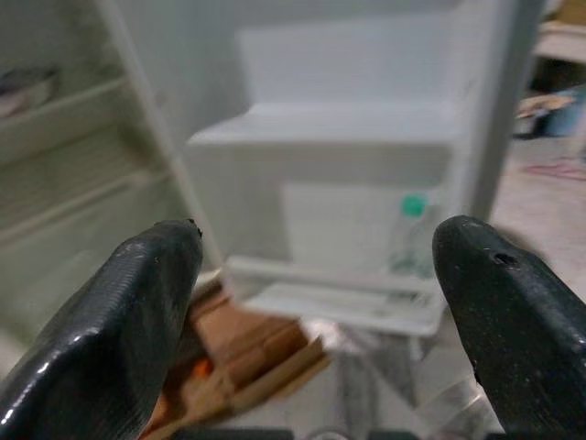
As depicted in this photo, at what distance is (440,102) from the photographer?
37.9 centimetres

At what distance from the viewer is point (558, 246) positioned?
3.341ft

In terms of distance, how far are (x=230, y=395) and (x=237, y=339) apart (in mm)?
168

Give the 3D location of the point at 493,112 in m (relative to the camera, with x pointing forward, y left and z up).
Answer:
(0.321, -0.171, 0.095)

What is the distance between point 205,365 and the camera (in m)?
0.856

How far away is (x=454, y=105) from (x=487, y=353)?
34.0 cm

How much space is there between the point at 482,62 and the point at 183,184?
356 millimetres

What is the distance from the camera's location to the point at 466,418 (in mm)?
761

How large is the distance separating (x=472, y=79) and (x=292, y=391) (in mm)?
747

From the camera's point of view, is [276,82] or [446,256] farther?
[276,82]

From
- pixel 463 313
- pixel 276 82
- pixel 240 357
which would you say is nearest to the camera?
pixel 463 313

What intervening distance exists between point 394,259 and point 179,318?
19.60 inches

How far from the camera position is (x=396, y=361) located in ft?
2.809

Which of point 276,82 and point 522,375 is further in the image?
point 276,82

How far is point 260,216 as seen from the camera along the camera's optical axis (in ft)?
1.938

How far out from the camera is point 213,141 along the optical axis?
17.23 inches

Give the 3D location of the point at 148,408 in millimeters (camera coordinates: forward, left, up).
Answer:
(72, 30, -37)

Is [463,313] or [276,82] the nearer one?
[463,313]

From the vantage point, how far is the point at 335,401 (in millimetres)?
814

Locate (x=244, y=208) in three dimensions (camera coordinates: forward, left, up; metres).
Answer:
(0.566, 0.081, 0.019)

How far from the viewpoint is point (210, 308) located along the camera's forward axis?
0.791 meters

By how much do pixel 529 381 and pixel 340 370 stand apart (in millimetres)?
857

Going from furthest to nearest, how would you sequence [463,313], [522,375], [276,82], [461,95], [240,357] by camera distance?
[240,357] > [276,82] > [461,95] > [463,313] > [522,375]
